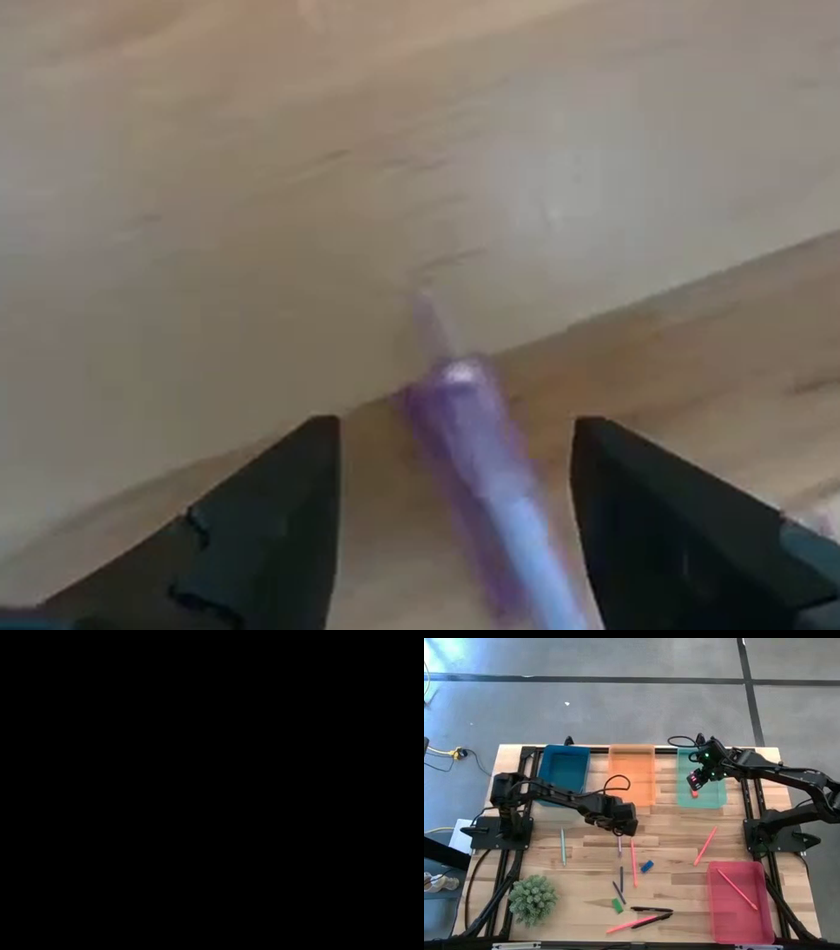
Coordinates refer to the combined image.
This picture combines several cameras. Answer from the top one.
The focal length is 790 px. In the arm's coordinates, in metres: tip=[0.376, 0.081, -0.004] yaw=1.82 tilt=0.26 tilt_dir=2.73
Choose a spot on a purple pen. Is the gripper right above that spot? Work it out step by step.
Purple pen: pixel (496, 512)
Spot straight below the gripper: (452, 434)
Gap right in the picture ≈ 0.008 m
Gap up in the picture ≈ -0.013 m
Picture right, in the arm's axes = (cos(yaw), sin(yaw)) = (cos(1.82), sin(1.82)) = (-0.247, 0.969)
Picture up, in the arm's axes = (-sin(yaw), cos(yaw)) = (-0.969, -0.247)
Move = gap right × picture right + gap up × picture up = 0.008 × (-0.247, 0.969) + (-0.013) × (-0.969, -0.247) = (0.011, 0.011) m
Goal = tip + move = (0.376, 0.081) + (0.011, 0.011) = (0.387, 0.092) m
Length of the move = √(0.011² + 0.011²) = 0.016 m
Lined up (within 0.02 m)? 0.016 < 0.02, so yes
